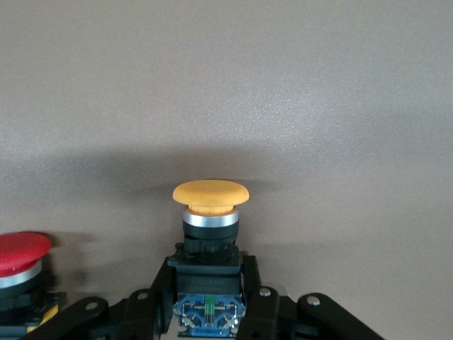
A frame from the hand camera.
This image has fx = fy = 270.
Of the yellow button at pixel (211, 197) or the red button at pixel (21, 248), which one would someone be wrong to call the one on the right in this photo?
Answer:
The red button
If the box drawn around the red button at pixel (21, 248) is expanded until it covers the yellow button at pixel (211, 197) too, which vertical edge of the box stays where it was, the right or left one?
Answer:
Left
